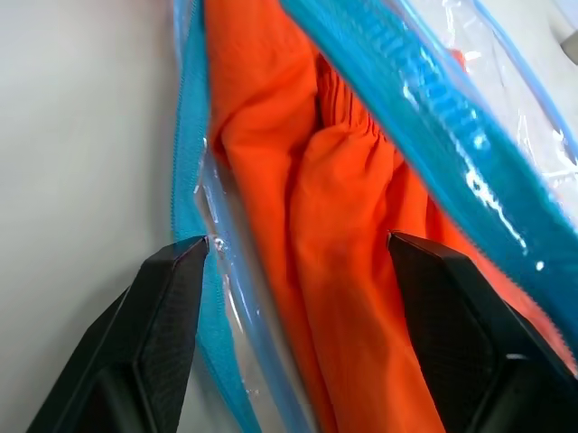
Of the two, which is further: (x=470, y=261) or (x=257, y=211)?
(x=257, y=211)

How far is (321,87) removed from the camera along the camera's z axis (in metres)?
0.135

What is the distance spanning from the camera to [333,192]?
0.122 m

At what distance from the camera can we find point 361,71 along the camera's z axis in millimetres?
92

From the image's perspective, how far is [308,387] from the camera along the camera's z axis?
0.105m

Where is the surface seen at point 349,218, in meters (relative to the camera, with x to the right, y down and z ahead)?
(0.022, 0.001, 0.120)

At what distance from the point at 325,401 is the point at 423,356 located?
1.47 inches

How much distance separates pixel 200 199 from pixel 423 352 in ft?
0.249

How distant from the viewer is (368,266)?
111 mm

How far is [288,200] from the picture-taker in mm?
121

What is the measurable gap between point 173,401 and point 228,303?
1.46 inches

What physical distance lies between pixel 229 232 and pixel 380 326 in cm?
5.3

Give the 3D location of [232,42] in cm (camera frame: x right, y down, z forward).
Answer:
(-1.6, -5.4, 11.0)

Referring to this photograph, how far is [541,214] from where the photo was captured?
71 mm

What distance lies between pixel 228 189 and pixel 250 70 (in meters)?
0.039

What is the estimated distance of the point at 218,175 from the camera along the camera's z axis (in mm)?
120

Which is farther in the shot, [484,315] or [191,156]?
[191,156]

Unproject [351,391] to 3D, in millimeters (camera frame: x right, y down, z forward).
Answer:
(18, 47, 95)

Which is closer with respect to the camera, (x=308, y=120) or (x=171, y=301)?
(x=171, y=301)

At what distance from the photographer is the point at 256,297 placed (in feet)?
0.364

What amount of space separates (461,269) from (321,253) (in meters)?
0.048
